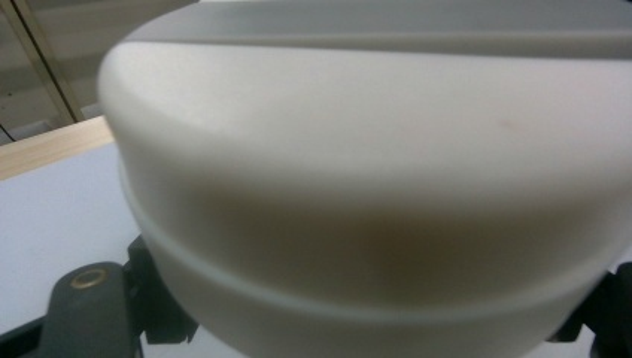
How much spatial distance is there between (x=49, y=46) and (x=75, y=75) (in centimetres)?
10.9

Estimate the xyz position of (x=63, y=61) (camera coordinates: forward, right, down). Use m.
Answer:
(1.109, -0.874, -0.406)

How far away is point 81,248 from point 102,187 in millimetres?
57

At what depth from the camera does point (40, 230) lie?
0.648 feet

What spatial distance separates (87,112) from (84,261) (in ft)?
4.301

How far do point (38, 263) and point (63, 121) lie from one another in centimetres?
128.7

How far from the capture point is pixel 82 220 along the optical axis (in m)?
0.205

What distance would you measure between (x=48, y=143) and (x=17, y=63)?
1.038m

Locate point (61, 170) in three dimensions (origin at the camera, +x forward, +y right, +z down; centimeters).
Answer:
(24.2, -19.2, -0.6)

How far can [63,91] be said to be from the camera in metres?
1.132

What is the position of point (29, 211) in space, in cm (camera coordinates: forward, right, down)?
(20.9, -18.7, 2.1)

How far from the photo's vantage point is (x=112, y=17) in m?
1.167

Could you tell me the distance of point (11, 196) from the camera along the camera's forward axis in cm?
22.0

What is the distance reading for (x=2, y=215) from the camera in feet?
0.675

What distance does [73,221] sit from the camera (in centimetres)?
20.4

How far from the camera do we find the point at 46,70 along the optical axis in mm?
1073

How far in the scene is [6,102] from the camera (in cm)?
103.2

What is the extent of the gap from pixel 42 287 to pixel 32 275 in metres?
0.012
